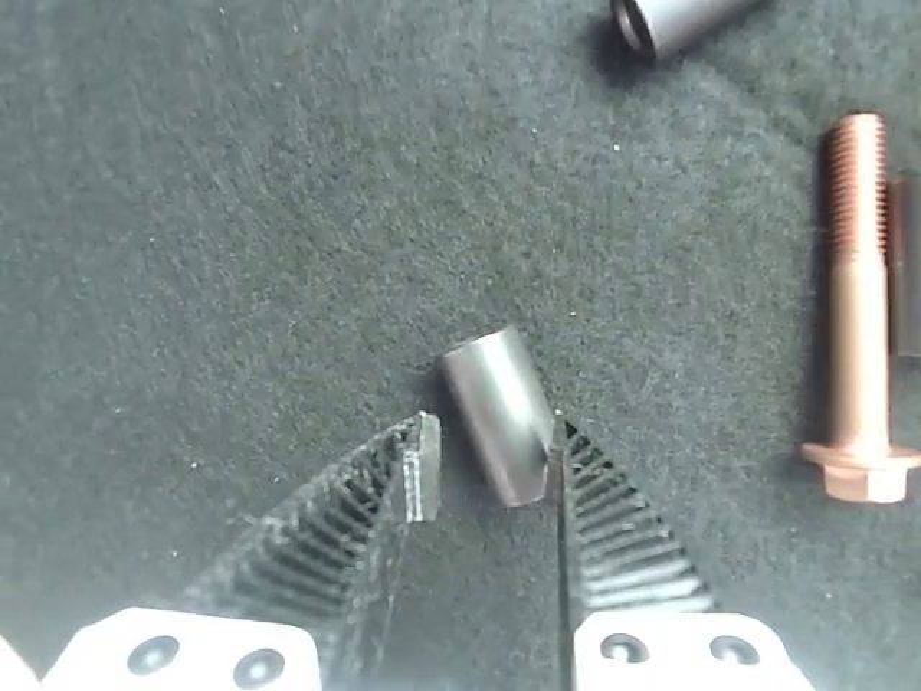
Figure out the length of the grey sleeve. Answer: Roughly 3.7 cm at its longest.
Based on this photo, what's the distance between the grey sleeve at (497, 415) and the black cloth at (218, 216)? Answer: About 9.0 cm apart.
Do you know how wide the grey sleeve is? Answer: 1.8 cm wide.
